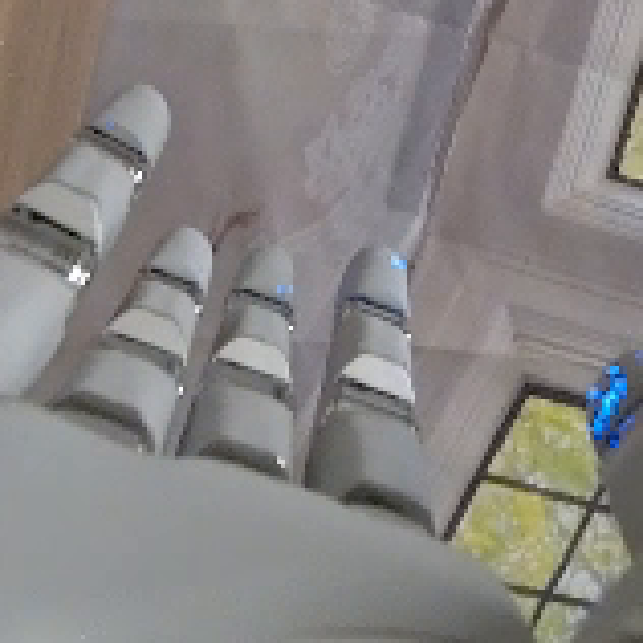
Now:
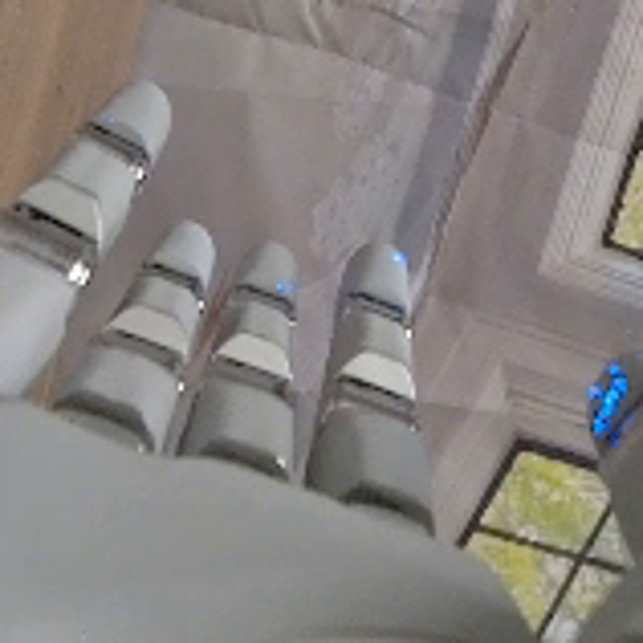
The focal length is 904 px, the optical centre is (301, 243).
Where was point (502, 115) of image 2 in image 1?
[503, 44]
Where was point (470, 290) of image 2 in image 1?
[472, 229]
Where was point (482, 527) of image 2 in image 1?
[489, 476]
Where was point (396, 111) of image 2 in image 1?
[391, 43]
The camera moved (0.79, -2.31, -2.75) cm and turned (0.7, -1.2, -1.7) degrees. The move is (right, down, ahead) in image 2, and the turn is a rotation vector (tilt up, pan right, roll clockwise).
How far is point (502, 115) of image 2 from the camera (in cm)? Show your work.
Match in image 1: (503, 44)
Lens distortion: small, but non-square pixels can throw off triangulation
Depth ~ 52.3 cm
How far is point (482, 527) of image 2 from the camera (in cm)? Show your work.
Match in image 1: (489, 476)
Lens distortion: small, but non-square pixels can throw off triangulation
Depth ~ 54.0 cm
